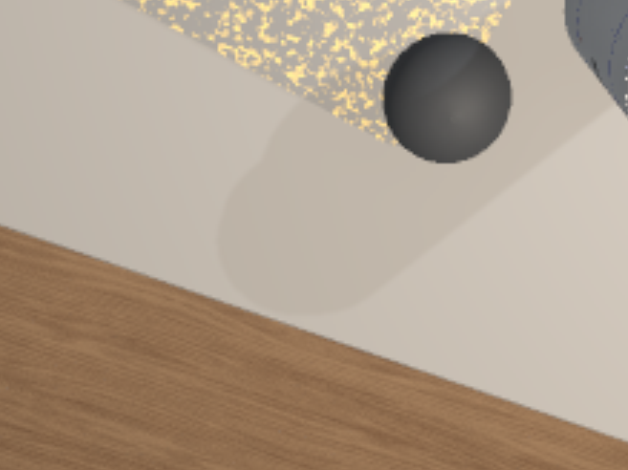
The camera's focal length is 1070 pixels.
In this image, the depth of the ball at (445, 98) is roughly 17.8 inches.
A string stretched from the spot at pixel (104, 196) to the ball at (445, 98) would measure 7.1 inches.
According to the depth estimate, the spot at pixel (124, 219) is 21.2 inches from the camera.
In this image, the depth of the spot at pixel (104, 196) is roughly 21.0 inches.
